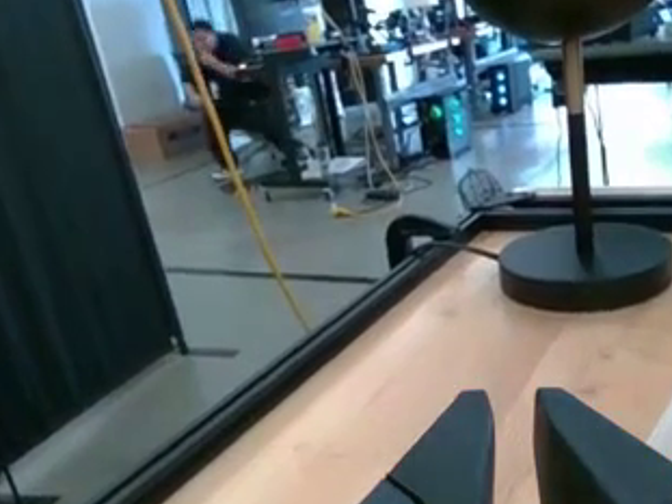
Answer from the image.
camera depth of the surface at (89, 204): 258.2 centimeters
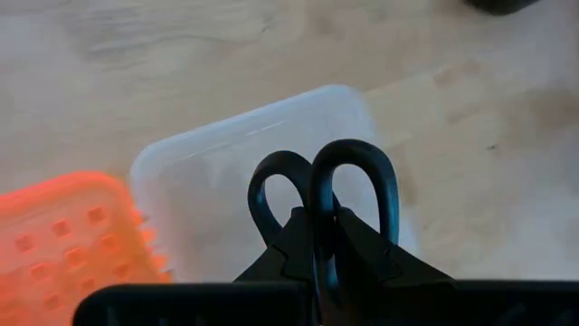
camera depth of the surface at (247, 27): 18.8 centimeters
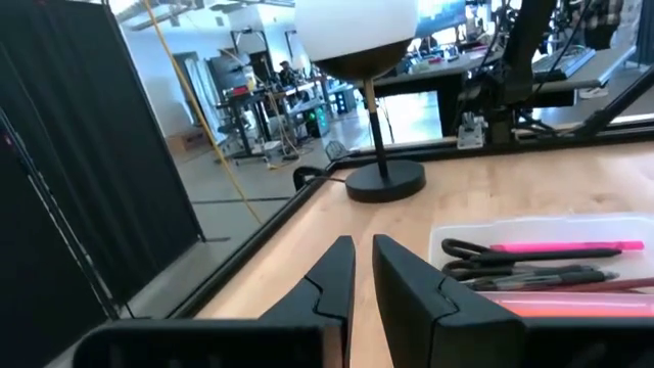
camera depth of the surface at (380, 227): 50.7 centimeters
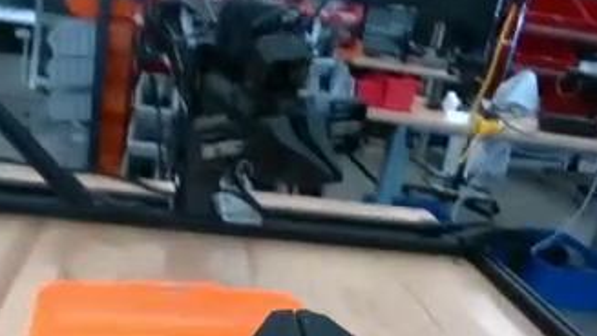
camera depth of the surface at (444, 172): 365.2 centimeters
